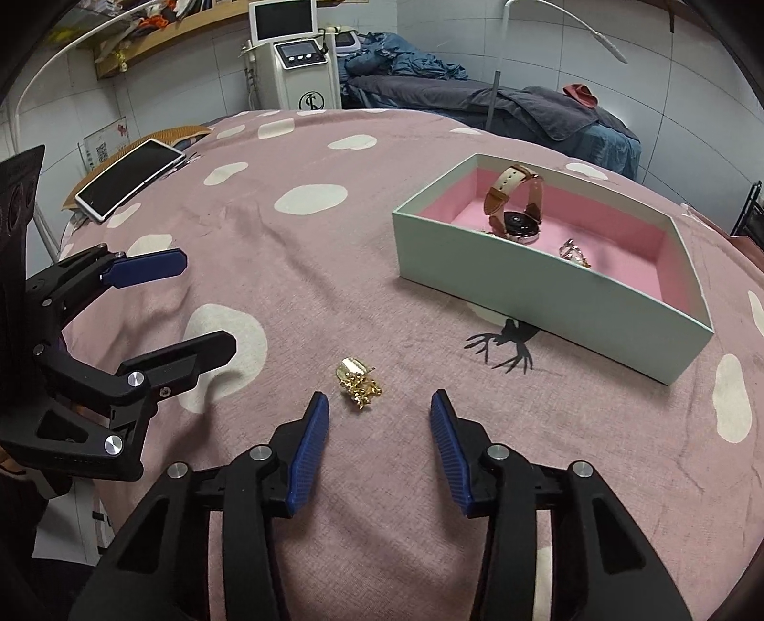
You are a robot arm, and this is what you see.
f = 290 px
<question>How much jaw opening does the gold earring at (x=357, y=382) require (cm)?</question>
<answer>Roughly 1.8 centimetres.</answer>
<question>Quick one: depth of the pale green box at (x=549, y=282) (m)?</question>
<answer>The depth is 0.128 metres.</answer>
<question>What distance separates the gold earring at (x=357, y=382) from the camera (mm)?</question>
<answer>It's roughly 137 millimetres from the lens.</answer>
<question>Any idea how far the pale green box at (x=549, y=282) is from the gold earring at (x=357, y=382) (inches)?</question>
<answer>It comes to 4.2 inches.</answer>
